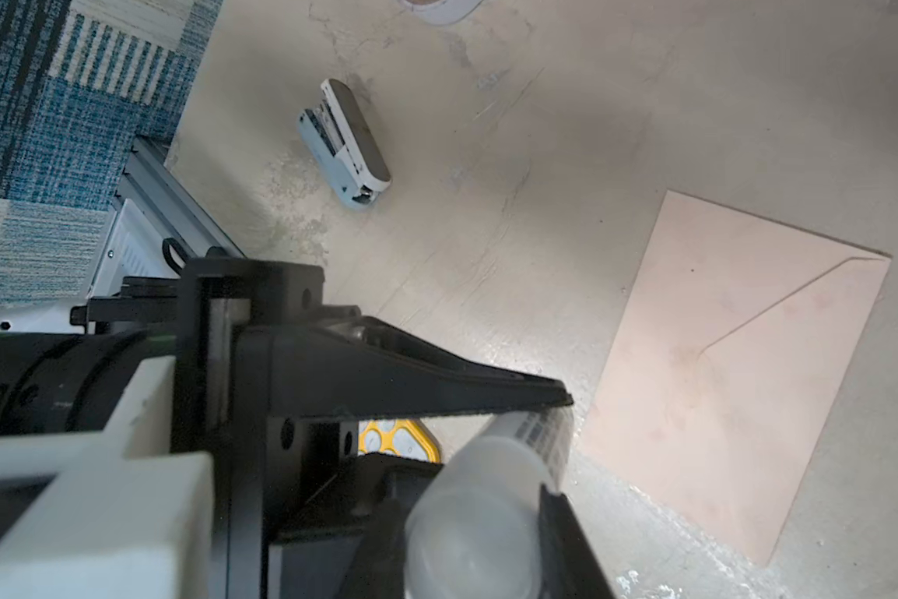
Input: From the camera's viewpoint, does the envelope sit closer or farther than the small stapler?
Output: closer
Input: For the small stapler to reach the envelope, which vertical direction in the image does it need to move?
Output: down
Input: To put the envelope where the small stapler is, should it go right or left in the photo?
Output: left
